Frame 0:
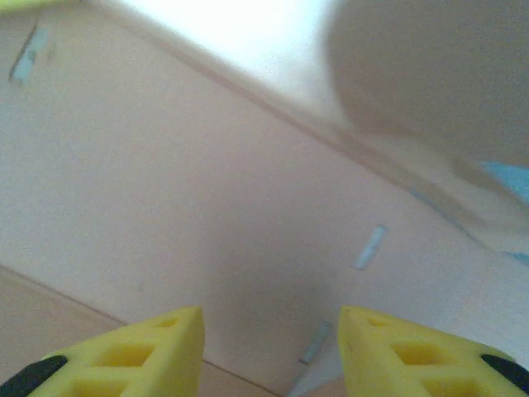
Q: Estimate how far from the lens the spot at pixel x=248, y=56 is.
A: 12.1 centimetres
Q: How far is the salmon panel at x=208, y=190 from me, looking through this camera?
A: 12.4 centimetres
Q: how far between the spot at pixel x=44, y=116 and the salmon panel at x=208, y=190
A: 6.4 centimetres
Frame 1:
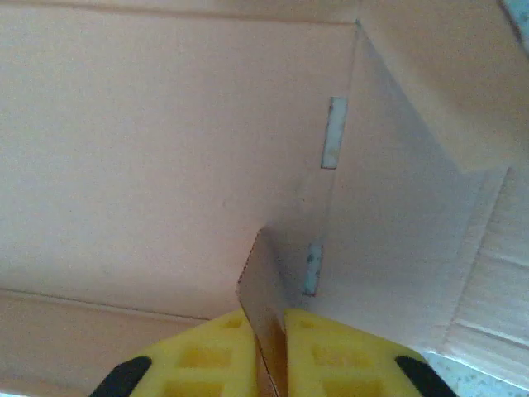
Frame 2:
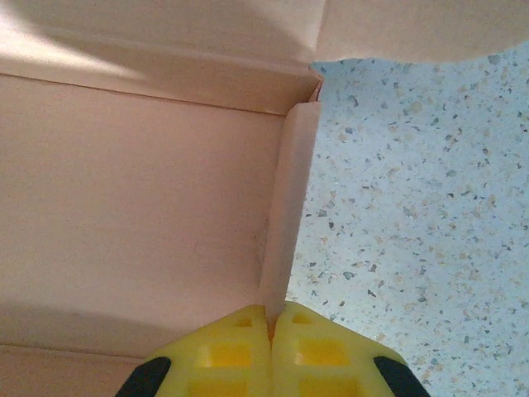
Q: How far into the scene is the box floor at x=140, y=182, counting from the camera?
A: 11.5 centimetres
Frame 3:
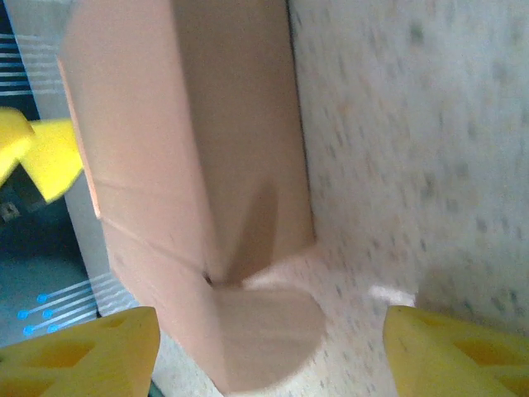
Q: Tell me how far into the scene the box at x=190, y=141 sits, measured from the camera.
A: 8.8 centimetres
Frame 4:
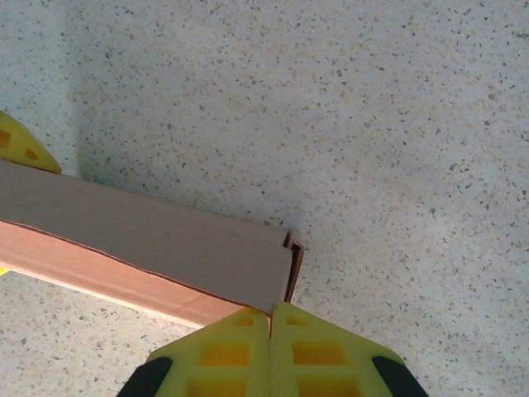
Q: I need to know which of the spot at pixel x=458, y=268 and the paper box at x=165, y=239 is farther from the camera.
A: the spot at pixel x=458, y=268
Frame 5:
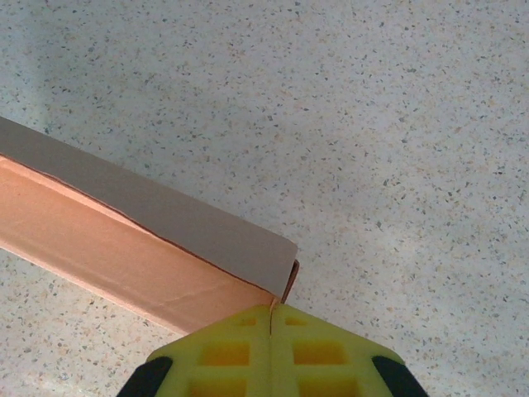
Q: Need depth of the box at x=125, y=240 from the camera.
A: 10.7 centimetres
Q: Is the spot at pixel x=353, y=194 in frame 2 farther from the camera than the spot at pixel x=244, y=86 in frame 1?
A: yes
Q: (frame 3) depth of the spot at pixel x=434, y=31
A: 7.3 centimetres
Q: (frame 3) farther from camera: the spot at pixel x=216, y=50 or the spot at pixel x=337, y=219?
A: the spot at pixel x=337, y=219
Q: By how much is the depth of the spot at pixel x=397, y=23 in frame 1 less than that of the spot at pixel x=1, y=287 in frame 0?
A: 4.0 centimetres
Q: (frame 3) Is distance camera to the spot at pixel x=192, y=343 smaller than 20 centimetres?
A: yes
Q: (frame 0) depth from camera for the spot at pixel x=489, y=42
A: 13.0 centimetres
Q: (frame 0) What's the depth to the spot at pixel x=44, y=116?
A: 11.5 centimetres
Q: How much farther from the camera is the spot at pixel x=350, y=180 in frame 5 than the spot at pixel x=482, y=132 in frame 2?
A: 11.7 centimetres
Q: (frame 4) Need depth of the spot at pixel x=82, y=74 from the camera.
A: 23.8 centimetres
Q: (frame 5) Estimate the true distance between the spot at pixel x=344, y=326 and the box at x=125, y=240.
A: 16.4 centimetres
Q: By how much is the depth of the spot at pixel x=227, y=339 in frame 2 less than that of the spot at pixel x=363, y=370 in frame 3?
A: 4.7 centimetres
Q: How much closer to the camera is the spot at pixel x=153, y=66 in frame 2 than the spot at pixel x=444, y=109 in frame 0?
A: 3.0 centimetres
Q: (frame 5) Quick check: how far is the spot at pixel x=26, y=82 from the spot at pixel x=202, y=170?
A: 15.7 centimetres
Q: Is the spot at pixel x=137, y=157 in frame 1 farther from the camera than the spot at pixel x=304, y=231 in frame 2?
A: no
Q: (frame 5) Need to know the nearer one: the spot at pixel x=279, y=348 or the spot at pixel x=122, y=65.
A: the spot at pixel x=279, y=348
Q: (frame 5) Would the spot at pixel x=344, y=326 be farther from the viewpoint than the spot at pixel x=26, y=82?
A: no
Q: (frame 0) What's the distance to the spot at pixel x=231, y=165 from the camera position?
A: 12.4 centimetres
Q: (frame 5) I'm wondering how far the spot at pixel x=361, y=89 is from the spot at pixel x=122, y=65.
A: 18.9 centimetres
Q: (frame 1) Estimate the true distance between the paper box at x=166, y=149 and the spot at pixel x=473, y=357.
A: 12.8 centimetres
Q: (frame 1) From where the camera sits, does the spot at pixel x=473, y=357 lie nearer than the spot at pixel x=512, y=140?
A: no
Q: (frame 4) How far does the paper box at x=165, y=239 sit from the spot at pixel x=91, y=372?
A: 19.1 centimetres
